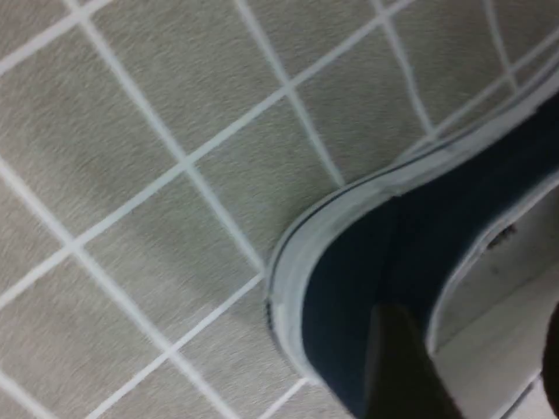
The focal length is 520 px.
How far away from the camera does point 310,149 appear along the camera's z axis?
17.7 cm

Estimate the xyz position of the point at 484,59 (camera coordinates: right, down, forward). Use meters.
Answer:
(0.075, -0.055, 0.196)

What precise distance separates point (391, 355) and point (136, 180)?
0.310 feet

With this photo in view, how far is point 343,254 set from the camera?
0.160 meters

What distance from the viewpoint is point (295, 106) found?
0.170 meters

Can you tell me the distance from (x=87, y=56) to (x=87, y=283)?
0.065m

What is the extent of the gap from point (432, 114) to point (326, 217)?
5.6 cm

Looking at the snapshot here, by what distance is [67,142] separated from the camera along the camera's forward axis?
145 mm

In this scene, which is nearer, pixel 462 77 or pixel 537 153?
pixel 537 153

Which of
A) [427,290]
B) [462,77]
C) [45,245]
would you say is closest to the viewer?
[427,290]

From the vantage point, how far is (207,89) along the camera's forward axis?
0.515ft

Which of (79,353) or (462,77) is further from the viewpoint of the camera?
(462,77)

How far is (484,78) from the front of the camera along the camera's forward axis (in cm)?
19.8

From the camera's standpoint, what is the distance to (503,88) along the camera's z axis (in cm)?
20.3

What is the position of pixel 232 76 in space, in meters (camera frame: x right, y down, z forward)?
(-0.014, -0.040, 0.159)

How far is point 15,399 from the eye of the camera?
0.155 metres

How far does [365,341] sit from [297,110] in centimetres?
7.7

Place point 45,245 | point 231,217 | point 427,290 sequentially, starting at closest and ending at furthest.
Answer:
point 427,290 < point 45,245 < point 231,217

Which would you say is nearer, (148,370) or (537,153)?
(537,153)

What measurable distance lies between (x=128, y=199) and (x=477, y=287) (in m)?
0.135

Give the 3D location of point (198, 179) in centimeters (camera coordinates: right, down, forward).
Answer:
(-2.5, -0.9, 16.3)

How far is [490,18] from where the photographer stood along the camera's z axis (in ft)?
0.629

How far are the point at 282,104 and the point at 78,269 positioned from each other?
0.080m
